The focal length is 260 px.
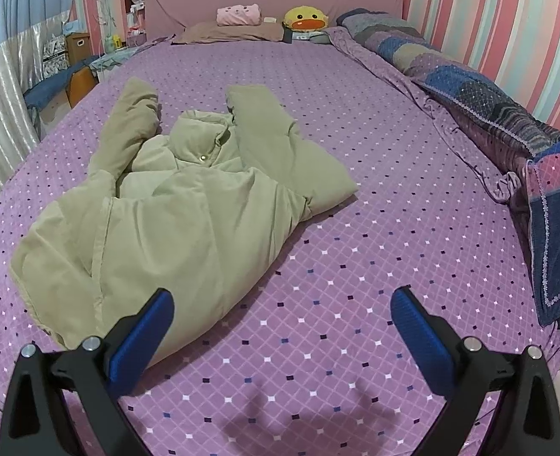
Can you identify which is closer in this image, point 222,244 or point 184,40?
point 222,244

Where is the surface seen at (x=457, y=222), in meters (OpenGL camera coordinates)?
(0.364, 0.005, -0.450)

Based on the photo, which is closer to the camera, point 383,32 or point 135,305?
point 135,305

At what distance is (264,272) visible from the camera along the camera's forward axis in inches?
13.51

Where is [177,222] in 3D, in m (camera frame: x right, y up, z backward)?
(-0.114, 0.005, -0.277)

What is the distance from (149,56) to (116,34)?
3.109 ft

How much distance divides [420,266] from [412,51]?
38.53 inches

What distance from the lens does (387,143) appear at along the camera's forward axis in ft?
1.995

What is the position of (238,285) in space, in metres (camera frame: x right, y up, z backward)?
(-0.048, -0.068, -0.299)

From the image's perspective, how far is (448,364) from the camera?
2.56 inches

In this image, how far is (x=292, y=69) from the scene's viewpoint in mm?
921

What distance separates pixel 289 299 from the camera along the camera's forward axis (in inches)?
13.86

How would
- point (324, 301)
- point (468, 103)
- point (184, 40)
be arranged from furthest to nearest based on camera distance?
point (184, 40) → point (468, 103) → point (324, 301)

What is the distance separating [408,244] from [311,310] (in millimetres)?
210

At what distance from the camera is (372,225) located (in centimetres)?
43.7

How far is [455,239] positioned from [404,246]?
0.408ft

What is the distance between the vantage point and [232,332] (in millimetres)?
316

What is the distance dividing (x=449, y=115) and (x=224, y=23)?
1.476 metres

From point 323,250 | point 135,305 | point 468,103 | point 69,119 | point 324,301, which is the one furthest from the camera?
point 69,119

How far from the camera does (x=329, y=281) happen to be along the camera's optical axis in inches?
14.59

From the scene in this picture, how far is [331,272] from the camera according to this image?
0.380 m

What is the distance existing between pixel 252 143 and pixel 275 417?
1.357ft

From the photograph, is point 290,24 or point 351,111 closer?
point 351,111
